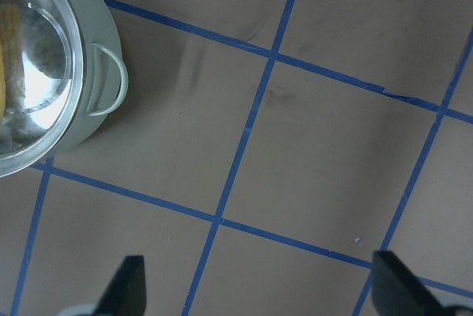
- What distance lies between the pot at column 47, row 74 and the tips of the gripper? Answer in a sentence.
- The distance from the fingertips to the pot is 37.1 centimetres.
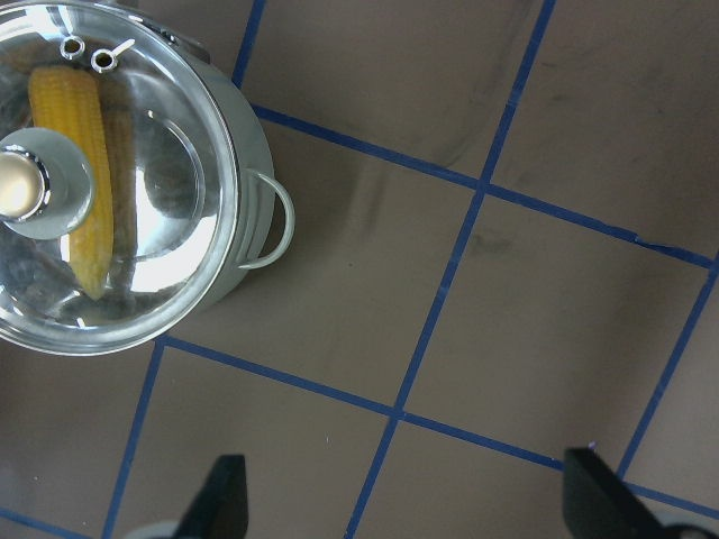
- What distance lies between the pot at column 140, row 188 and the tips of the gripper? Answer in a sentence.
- The distance from the fingertips to the pot is 33.1 centimetres.
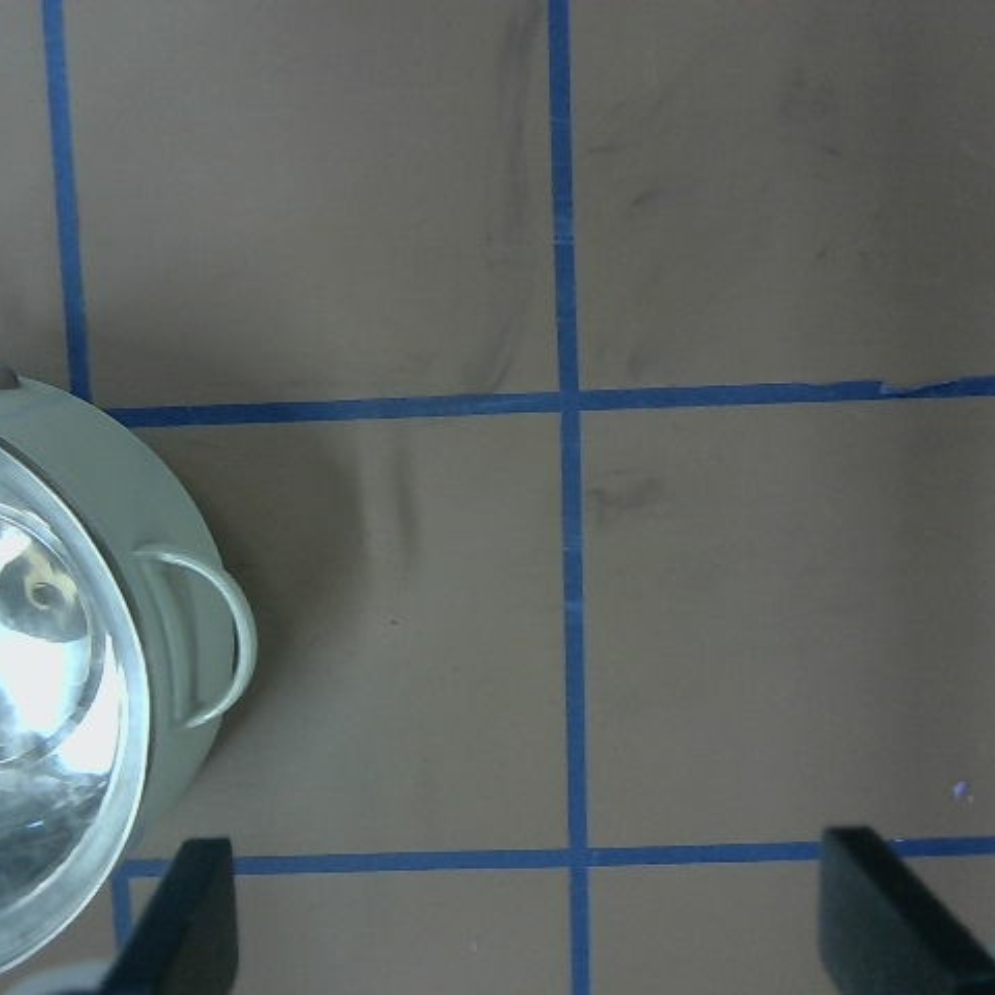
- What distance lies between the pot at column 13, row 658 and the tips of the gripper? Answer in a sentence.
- The distance from the fingertips to the pot is 35.0 centimetres.
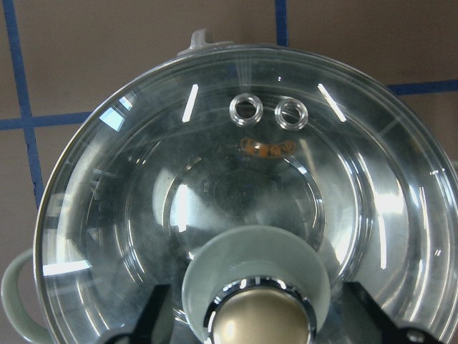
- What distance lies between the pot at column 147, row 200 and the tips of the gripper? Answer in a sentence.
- The distance from the fingertips to the pot is 11.2 centimetres.
